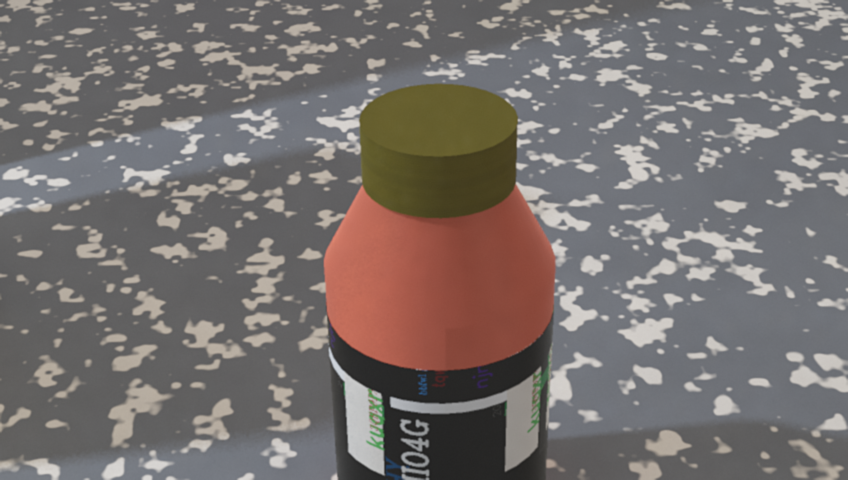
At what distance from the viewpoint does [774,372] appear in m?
0.349

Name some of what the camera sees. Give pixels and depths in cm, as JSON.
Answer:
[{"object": "bottle", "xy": [440, 297], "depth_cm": 24.7}]

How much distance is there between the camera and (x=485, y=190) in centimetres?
24.4

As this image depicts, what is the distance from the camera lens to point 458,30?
0.542 meters

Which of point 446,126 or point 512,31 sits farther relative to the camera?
point 512,31

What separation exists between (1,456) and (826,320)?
223 millimetres

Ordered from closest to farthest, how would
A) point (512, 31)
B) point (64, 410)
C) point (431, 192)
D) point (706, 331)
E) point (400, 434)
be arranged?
1. point (431, 192)
2. point (400, 434)
3. point (64, 410)
4. point (706, 331)
5. point (512, 31)

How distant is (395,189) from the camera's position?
0.799ft

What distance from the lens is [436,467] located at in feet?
0.872

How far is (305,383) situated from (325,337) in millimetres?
21

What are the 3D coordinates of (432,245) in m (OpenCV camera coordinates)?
(0.002, 0.001, 0.246)

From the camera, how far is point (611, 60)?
0.516 meters

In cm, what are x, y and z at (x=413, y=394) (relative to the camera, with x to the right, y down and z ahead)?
(-0.2, 3.0, 25.7)

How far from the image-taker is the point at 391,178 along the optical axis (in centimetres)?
24.3

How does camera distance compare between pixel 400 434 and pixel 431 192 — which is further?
pixel 400 434

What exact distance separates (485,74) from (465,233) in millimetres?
268

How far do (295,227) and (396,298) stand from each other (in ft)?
0.559

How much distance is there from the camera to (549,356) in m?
0.271
